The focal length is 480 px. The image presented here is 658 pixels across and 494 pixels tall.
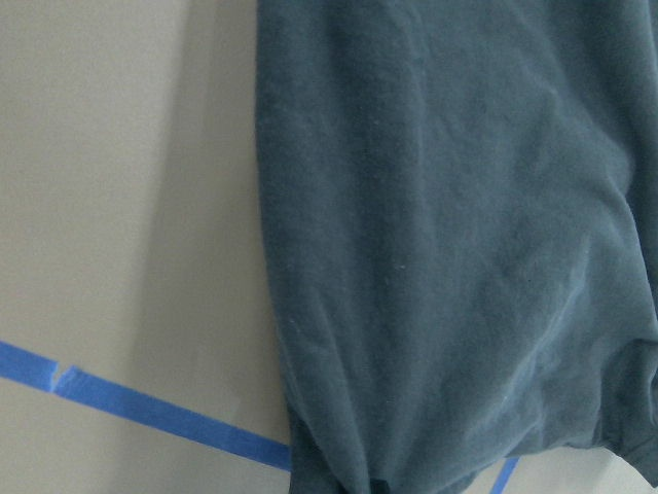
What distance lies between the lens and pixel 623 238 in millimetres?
255

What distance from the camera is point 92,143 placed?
5.54 inches

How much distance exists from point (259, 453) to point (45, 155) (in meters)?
0.130

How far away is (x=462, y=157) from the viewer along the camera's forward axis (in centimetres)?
19.5

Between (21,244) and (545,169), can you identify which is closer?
(21,244)

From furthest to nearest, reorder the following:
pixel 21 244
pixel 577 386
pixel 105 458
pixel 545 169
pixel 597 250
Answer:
1. pixel 577 386
2. pixel 597 250
3. pixel 545 169
4. pixel 105 458
5. pixel 21 244

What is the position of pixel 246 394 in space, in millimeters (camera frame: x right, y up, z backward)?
(-31, -54, -180)

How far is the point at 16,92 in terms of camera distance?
13.0cm

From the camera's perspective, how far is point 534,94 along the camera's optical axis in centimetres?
21.8

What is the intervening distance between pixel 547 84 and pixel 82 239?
0.207m

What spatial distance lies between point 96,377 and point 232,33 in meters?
0.119

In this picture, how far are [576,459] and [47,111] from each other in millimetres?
344

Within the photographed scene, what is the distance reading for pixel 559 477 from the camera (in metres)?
0.303

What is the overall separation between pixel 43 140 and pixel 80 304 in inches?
1.94

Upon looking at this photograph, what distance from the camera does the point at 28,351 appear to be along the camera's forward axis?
0.468ft

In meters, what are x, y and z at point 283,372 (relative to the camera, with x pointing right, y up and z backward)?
(-0.016, -0.042, -0.165)

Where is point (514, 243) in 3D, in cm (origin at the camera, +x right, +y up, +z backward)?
(8.2, 0.3, -21.3)

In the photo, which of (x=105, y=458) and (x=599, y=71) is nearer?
(x=105, y=458)

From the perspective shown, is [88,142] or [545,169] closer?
[88,142]

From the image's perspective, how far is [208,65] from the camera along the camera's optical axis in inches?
5.98

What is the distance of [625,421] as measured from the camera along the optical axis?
11.62 inches

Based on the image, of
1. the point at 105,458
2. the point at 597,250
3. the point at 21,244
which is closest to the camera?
the point at 21,244

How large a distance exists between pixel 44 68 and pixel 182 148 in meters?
0.042
